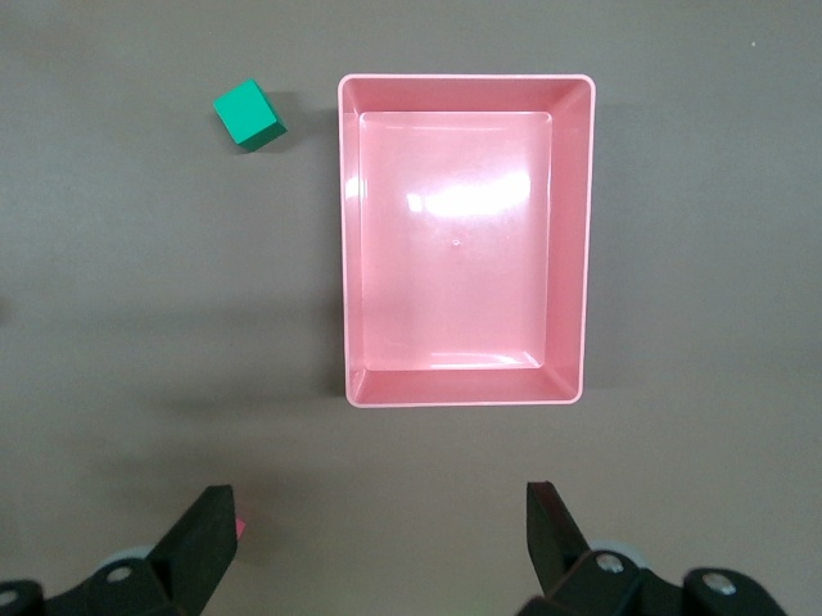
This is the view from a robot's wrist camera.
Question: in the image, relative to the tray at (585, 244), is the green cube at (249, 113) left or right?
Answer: left

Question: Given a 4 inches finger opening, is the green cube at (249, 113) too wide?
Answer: No.

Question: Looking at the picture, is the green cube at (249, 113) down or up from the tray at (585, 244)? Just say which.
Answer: up

